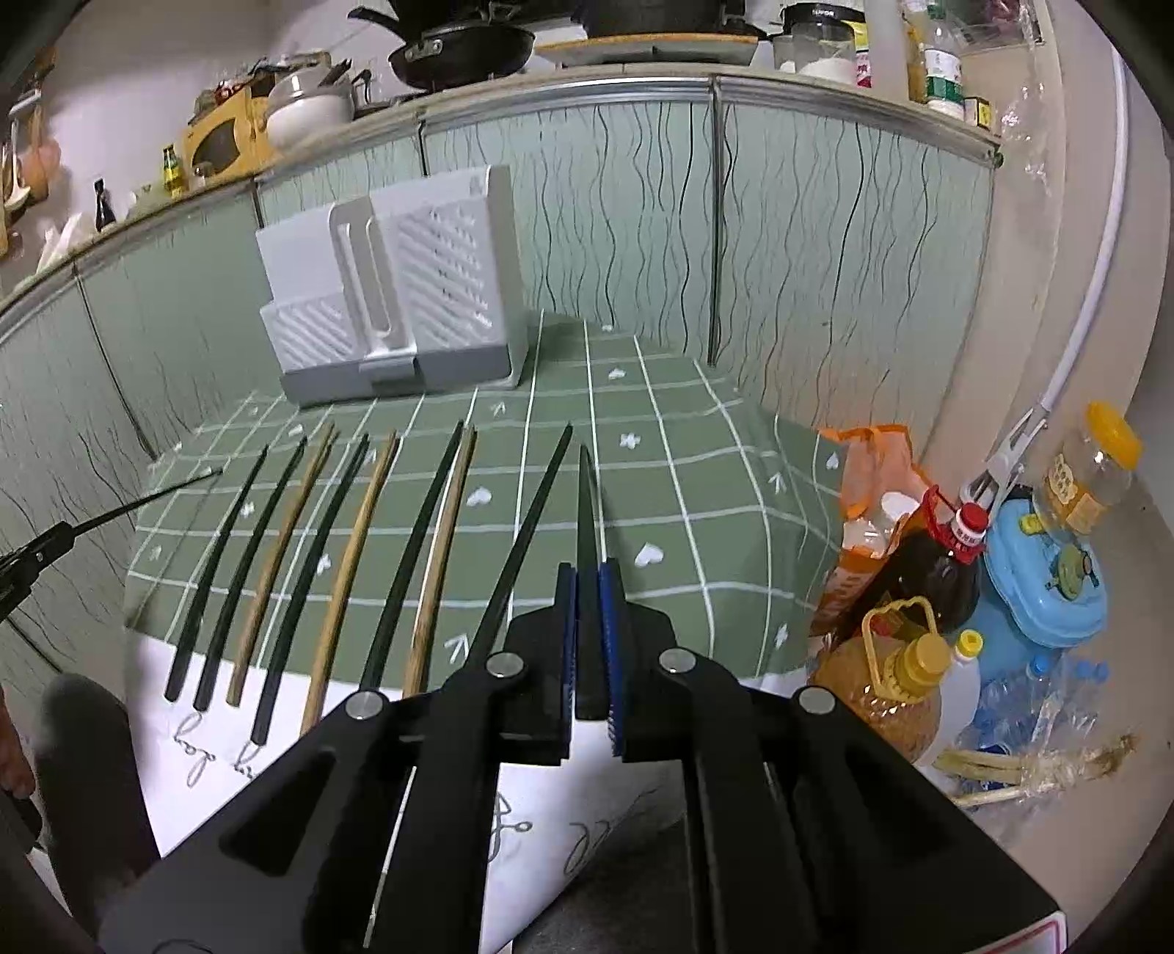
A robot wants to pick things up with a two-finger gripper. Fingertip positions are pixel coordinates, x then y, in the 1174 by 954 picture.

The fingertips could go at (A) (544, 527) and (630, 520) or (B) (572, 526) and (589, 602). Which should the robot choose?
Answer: A

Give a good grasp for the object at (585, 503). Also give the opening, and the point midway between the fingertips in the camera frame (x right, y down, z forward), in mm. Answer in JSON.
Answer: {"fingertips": [[560, 521], [615, 518]], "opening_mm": 31, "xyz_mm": [3, 28, 254]}

